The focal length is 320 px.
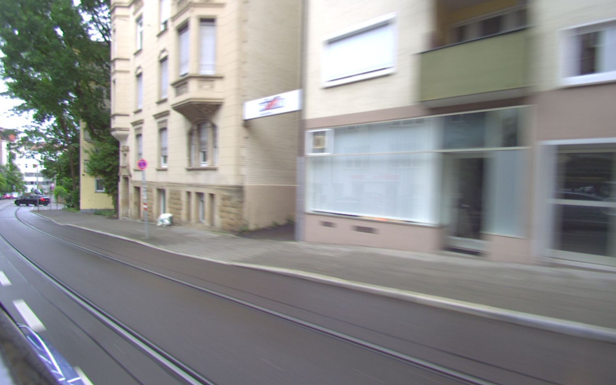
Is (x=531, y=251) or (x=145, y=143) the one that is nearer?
(x=531, y=251)

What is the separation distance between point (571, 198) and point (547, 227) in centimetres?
71

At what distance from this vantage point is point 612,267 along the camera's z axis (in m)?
5.58

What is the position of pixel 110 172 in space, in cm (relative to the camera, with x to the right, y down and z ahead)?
(-1591, -161, 2575)

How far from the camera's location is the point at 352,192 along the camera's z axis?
353 inches

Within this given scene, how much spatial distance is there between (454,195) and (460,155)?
95cm

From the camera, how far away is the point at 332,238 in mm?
9191

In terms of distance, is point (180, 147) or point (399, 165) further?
point (180, 147)

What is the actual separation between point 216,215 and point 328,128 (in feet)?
21.2

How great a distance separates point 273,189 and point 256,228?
1768 mm

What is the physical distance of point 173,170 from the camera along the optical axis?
1625cm

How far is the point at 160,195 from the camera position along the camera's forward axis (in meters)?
17.9

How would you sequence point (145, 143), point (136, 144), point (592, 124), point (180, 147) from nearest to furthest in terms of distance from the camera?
point (592, 124)
point (180, 147)
point (145, 143)
point (136, 144)

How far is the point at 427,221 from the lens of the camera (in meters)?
7.79

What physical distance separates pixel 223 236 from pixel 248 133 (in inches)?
158

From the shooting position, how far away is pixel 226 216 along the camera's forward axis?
1264 cm

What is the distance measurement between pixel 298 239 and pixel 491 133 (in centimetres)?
613

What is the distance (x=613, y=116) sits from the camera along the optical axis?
5.49 m

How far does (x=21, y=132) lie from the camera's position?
33056 millimetres

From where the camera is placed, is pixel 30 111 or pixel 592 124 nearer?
pixel 592 124

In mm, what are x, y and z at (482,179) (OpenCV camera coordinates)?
(6195, -435, 11541)

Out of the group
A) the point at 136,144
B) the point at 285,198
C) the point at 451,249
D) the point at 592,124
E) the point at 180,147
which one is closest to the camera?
the point at 592,124

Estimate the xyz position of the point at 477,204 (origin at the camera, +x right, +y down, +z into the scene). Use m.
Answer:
(5.65, 0.39, 10.86)
